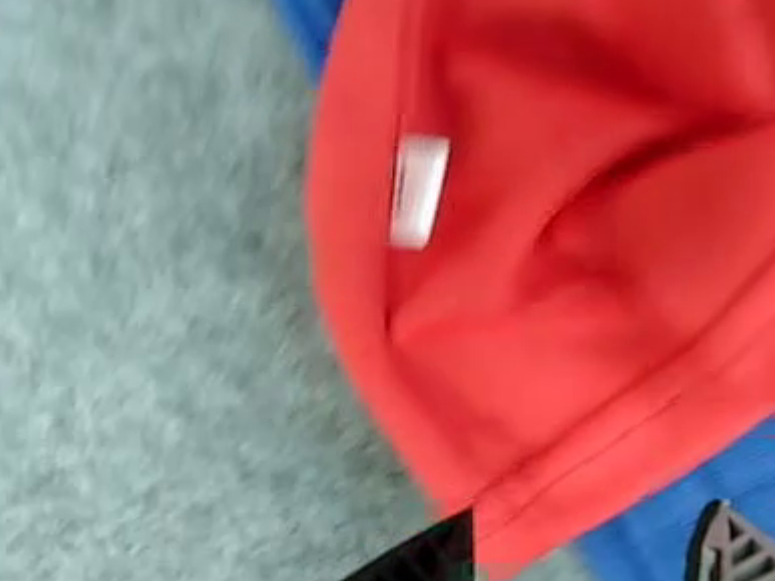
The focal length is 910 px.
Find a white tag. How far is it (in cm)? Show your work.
Location: (425, 153)
Endpoints: (411, 246), (425, 135)
Size in pixels = sqrt((425 - 411)^2 + (246 - 135)^2) = 112 px
Real size: about 1.9 cm
Distance from the camera = focal length * real size / size in pixels = 910 * 1.9 / 112 = 15.4 cm
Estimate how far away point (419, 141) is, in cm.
15.8
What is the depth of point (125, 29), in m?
0.168
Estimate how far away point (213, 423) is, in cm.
17.6
